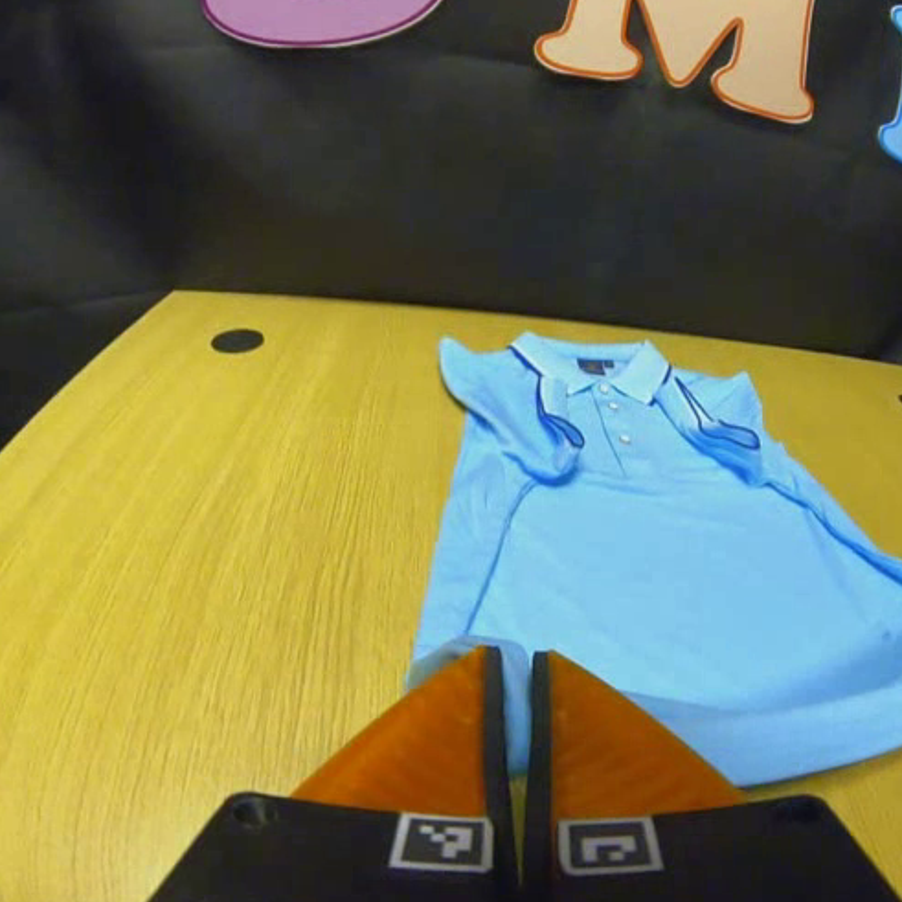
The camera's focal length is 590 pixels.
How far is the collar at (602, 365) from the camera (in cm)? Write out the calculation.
Physical span: about 14.5 cm
Edges: (519, 355), (667, 374)
Apparent span = sqrt((667 - 519)^2 + (374 - 355)^2) = 149 px
Distance = focal length * physical span / apparent span = 590 * 14.5 / 149 = 57.4 cm
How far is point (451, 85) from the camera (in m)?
0.479
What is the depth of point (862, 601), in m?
0.326
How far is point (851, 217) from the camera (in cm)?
58.8
